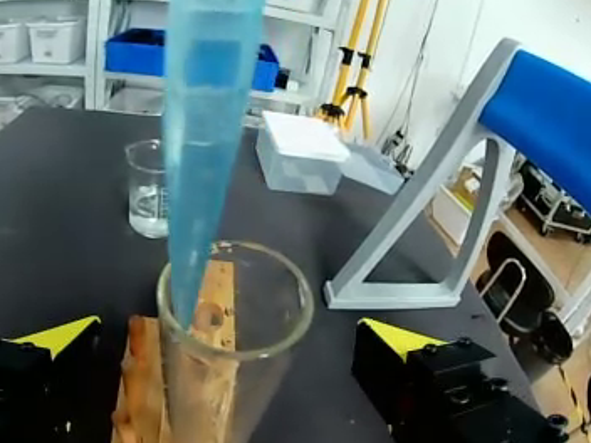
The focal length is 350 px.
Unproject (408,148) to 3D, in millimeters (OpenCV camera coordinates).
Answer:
(896, -548, 2626)

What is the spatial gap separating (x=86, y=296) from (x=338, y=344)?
221 millimetres

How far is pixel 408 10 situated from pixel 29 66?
2372 mm

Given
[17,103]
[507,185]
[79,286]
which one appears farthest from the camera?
[507,185]

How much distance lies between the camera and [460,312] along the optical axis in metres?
0.369

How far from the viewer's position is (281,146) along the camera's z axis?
443 millimetres

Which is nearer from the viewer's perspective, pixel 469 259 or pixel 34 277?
pixel 34 277

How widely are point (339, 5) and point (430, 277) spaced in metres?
1.581

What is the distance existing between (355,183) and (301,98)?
1.323m

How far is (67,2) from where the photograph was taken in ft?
4.748

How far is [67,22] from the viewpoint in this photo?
126.9cm

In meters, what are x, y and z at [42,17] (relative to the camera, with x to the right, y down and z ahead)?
(-1.451, -1.220, 1.441)

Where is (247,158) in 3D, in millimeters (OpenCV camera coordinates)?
(-73, -97, 534)

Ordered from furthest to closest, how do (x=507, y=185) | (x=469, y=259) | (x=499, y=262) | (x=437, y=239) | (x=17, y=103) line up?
(x=507, y=185) → (x=17, y=103) → (x=499, y=262) → (x=437, y=239) → (x=469, y=259)

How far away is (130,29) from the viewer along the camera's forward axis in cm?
167.5

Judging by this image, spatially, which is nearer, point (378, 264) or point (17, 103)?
point (378, 264)

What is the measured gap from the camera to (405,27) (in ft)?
6.884

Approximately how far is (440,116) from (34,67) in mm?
2796

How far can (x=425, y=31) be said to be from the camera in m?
2.136

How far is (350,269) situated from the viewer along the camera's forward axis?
1.040 ft

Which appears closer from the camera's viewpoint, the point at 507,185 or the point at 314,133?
the point at 314,133

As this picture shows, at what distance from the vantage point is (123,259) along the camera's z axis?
12.00 inches

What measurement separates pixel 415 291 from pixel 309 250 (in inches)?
4.94
